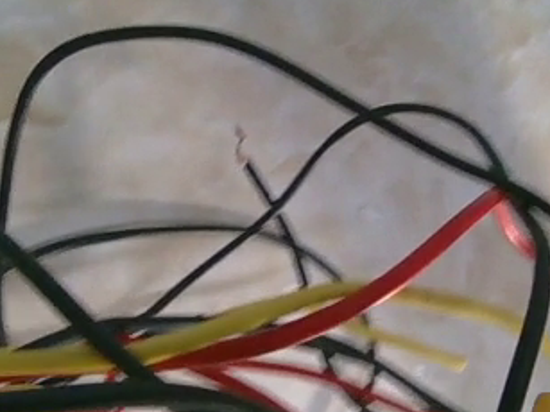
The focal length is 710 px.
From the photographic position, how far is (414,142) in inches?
12.12

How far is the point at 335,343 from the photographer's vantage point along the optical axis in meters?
0.271

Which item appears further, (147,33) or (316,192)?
(316,192)

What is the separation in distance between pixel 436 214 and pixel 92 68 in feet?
0.574

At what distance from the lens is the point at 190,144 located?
9.20 inches

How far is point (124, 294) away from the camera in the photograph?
0.705 feet

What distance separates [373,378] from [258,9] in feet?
0.489

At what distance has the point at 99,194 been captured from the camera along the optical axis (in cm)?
21.1

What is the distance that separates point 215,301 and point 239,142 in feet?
0.182

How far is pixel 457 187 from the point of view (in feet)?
1.093

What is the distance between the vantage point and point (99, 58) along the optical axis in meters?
0.212

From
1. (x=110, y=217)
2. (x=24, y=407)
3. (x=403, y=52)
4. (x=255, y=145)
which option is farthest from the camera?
(x=403, y=52)

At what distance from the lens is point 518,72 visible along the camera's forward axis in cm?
37.7

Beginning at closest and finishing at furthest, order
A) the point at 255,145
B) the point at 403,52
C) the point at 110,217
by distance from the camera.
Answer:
the point at 110,217, the point at 255,145, the point at 403,52

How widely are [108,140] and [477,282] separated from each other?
0.661 feet

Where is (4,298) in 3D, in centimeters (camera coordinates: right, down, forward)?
(-7.3, 2.5, 19.1)

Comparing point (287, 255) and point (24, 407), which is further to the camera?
point (287, 255)

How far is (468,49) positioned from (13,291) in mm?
248

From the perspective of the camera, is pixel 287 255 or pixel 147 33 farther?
pixel 287 255

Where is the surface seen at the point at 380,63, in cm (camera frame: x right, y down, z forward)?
(4.6, -6.1, 30.1)

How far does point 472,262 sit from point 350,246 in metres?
0.086

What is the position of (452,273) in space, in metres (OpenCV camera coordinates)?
(0.082, 0.031, 0.327)

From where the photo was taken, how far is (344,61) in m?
0.286
